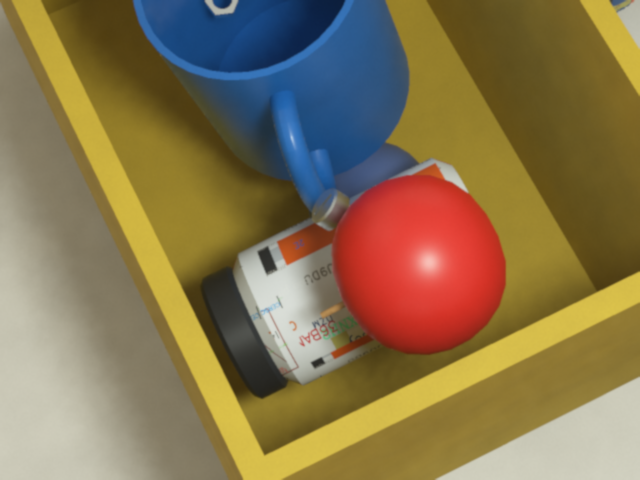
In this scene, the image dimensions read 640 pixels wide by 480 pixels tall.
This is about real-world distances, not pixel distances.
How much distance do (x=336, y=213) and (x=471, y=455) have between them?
15.0 cm

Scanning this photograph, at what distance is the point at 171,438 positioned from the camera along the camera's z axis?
0.69 m

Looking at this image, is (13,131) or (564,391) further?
(13,131)

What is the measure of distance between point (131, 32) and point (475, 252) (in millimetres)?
284

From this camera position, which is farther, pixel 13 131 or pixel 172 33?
pixel 13 131

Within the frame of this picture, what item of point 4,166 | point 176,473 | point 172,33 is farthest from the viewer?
point 4,166

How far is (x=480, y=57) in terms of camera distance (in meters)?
0.72

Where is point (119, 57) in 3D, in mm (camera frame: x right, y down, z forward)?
(-98, -90, 749)

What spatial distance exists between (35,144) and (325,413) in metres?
0.19

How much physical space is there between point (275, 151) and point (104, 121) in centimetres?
13.4

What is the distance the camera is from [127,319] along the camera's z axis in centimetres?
70.7

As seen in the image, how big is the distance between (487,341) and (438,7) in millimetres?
167

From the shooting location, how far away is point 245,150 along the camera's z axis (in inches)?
25.57

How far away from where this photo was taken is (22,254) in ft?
2.36

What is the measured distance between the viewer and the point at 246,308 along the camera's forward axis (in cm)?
61.6

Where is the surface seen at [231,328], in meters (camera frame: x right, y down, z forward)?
(-0.036, 0.036, 0.613)

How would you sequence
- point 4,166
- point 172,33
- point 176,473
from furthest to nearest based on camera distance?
point 4,166 > point 176,473 > point 172,33

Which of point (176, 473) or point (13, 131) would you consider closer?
point (176, 473)

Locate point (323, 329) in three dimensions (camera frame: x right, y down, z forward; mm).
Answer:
(1, 36, 612)

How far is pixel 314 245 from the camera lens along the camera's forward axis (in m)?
0.62

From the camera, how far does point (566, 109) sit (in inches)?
25.10

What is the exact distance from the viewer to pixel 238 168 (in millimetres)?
729

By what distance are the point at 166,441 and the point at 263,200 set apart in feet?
0.40
